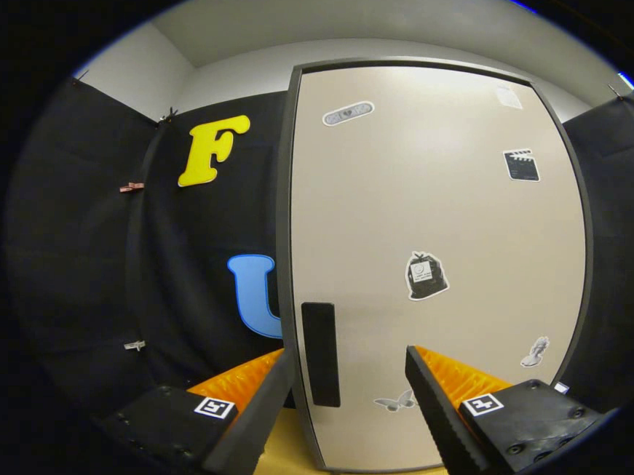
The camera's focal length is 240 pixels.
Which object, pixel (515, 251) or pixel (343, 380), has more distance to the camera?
pixel (343, 380)
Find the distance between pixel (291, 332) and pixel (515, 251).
250 mm
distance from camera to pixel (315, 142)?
244 mm
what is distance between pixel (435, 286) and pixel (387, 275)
49 mm
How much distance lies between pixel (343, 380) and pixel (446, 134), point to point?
327 mm
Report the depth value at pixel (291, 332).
228 mm
